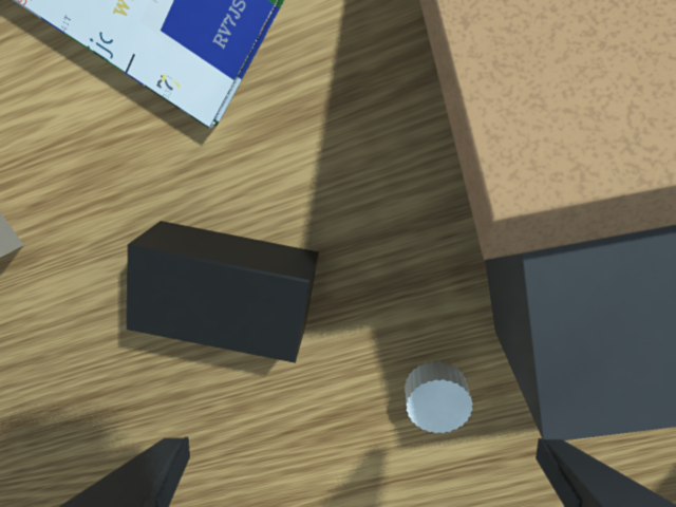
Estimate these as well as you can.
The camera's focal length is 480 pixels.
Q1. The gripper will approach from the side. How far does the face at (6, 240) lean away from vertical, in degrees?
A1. 0

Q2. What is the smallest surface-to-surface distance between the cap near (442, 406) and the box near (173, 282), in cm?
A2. 6

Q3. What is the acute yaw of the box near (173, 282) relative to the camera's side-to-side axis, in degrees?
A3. 10

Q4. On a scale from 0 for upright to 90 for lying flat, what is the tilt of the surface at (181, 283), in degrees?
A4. 90

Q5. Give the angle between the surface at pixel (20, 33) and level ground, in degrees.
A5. 0

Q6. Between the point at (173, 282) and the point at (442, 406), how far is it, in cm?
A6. 14

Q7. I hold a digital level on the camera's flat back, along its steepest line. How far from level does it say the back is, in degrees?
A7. 22

